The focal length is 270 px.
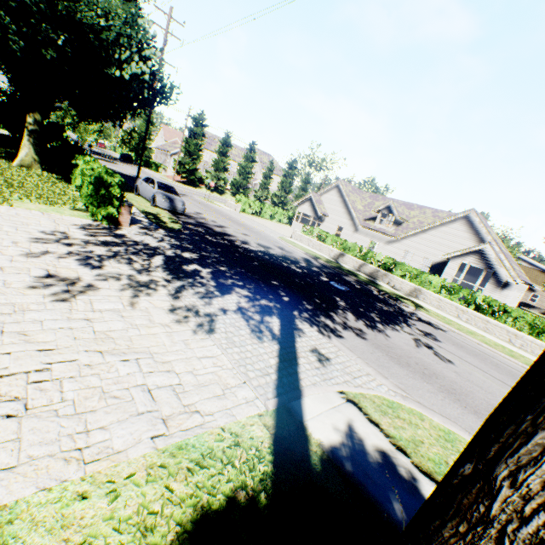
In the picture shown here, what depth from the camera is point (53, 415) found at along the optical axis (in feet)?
10.0

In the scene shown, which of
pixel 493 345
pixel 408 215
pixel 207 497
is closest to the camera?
pixel 207 497

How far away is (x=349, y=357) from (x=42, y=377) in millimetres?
5905

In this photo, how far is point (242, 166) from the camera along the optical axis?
52.9 metres

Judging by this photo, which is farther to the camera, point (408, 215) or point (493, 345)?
point (408, 215)

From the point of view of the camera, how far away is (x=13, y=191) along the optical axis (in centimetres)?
1035

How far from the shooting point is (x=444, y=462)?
4.26 metres

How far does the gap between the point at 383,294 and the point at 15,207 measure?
16.6 metres

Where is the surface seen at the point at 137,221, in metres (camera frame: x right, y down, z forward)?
(-6.02, -2.26, 12.15)

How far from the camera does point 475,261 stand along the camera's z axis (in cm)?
2270

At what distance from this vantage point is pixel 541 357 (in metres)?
1.01

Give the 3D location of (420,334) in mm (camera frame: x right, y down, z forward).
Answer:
(5786, 2418, 10672)

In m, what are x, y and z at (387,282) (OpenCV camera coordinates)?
(8.03, 0.68, 18.97)

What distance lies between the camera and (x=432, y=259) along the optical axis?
26141mm

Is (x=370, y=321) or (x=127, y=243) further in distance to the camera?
(x=370, y=321)

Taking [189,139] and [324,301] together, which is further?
[189,139]

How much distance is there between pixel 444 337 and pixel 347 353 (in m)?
6.95

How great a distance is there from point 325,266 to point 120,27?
54.3ft

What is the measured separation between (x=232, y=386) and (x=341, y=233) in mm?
31439

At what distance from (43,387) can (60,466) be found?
112 centimetres

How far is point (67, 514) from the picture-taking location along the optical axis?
2.31 m

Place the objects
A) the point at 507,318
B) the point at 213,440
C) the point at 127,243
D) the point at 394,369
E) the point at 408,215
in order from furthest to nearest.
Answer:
1. the point at 408,215
2. the point at 507,318
3. the point at 127,243
4. the point at 394,369
5. the point at 213,440

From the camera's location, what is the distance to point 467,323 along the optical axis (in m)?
15.5
